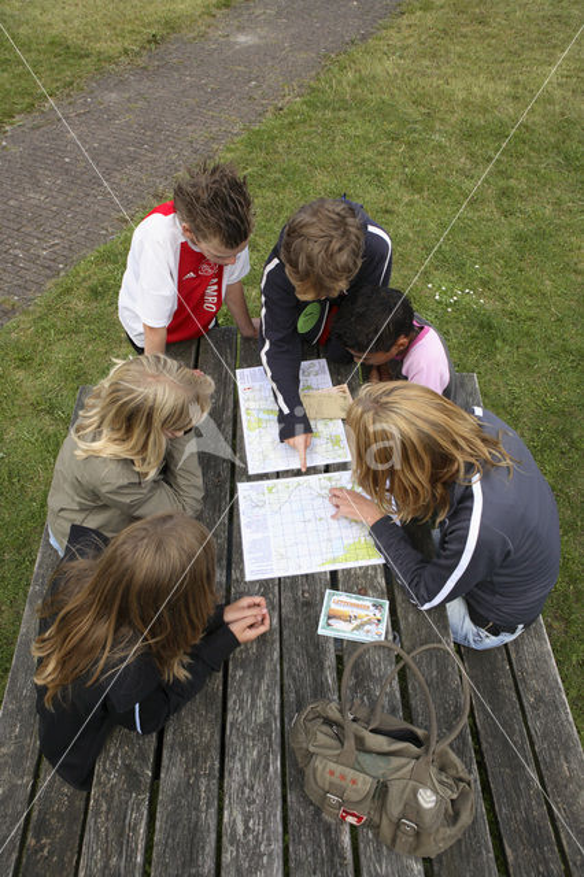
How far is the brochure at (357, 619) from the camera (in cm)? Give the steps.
Endpoints: (320, 612), (387, 623)
Real span ≈ 21.5 cm
Span in pixels = √((387 - 320)² + (623 - 612)²) = 68 px
Focal length ≈ 600 px
Distance from the camera = focal length × real span / span in pixels = 600 × 21.5 / 68 = 189.7 cm
